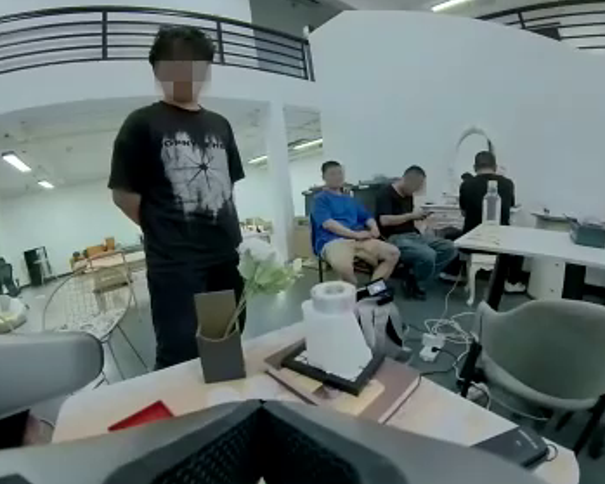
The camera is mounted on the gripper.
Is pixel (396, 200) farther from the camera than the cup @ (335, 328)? yes
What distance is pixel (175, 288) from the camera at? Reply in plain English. From where the picture was taken, pixel (175, 288) is about 2.4 feet away.
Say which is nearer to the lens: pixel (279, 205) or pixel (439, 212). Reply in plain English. Of the two, pixel (279, 205) and pixel (439, 212), the one nearest the camera is pixel (439, 212).
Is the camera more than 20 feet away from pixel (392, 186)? no
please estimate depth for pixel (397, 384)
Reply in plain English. The z-distance from the camera to pixel (397, 384) is 1.2 feet.
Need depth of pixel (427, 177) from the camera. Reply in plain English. The depth at pixel (427, 177) is 9.6 feet.
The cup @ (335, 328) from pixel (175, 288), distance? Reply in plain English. From the cup @ (335, 328) to pixel (175, 288) it is 1.8 feet.
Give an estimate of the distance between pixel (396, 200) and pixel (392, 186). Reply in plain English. Measured in 3D, the distance from pixel (396, 200) to pixel (392, 186) is 0.5 feet.
